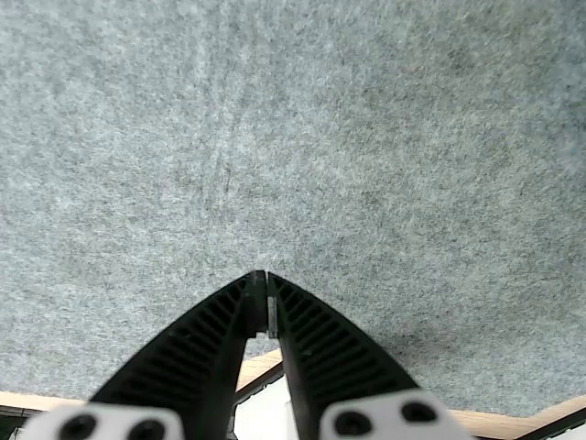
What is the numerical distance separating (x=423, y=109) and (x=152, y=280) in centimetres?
16.3

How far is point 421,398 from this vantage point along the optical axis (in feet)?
0.252

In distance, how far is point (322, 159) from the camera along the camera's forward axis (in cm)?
19.3

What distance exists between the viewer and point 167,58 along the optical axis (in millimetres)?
169

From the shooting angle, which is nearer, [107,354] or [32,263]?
[32,263]

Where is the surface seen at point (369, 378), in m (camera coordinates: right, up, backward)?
(0.018, -0.034, -0.086)

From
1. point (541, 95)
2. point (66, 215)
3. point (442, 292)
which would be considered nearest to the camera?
point (541, 95)

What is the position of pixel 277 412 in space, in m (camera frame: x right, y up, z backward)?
(-0.003, -0.133, -0.284)

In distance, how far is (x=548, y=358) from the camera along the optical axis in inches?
10.62

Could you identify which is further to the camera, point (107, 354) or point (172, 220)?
point (107, 354)

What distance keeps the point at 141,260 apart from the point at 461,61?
0.589 ft

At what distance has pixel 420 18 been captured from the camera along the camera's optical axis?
0.535 feet

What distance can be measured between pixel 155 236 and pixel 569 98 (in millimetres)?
203

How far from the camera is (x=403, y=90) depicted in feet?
0.582

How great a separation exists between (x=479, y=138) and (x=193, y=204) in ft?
0.450

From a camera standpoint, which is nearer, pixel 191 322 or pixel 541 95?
pixel 191 322

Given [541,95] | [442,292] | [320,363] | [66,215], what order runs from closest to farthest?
1. [320,363]
2. [541,95]
3. [66,215]
4. [442,292]

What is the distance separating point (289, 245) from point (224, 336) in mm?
119

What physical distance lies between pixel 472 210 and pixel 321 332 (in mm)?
142

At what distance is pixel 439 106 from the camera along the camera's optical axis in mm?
182

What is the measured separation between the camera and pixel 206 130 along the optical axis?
0.606 ft

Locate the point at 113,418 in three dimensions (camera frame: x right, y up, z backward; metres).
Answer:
(-0.029, -0.035, -0.072)

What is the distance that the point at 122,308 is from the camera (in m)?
0.240
